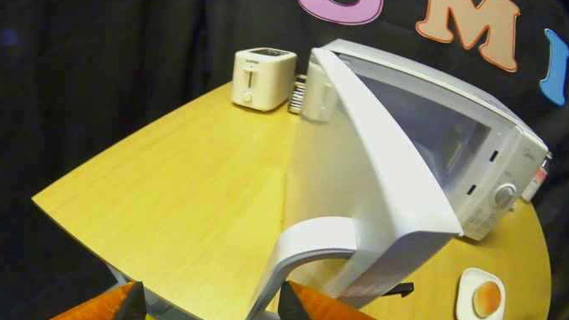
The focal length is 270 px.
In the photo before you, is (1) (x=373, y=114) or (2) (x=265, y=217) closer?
(1) (x=373, y=114)

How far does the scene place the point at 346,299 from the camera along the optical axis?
0.126 m

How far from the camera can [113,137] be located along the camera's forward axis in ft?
2.137

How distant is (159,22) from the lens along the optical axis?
0.664 metres

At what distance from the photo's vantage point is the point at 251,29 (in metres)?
0.818

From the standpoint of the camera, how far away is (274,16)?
0.779 m

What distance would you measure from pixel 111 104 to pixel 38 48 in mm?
288

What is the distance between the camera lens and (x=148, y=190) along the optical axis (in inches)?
14.80

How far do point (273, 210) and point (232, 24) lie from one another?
0.761 meters

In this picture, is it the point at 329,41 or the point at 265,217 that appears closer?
the point at 265,217

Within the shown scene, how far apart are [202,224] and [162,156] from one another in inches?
7.60

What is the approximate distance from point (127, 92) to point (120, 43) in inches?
6.50

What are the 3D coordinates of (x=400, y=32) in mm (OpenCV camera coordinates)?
(370, -420, 663)

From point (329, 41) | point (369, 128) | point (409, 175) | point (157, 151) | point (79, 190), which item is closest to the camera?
point (409, 175)

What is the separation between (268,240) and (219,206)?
0.310 ft

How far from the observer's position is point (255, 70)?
62.9 cm

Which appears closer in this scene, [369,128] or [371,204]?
[371,204]

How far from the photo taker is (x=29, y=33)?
1.005 feet

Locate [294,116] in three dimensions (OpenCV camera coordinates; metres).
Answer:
(0.029, -0.132, 0.719)

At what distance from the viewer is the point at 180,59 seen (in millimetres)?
789

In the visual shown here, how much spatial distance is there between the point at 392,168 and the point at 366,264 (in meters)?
0.047

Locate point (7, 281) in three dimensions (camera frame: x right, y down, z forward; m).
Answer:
(-0.728, 0.384, 0.359)

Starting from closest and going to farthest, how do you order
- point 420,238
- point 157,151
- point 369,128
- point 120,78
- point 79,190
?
1. point 420,238
2. point 369,128
3. point 79,190
4. point 157,151
5. point 120,78
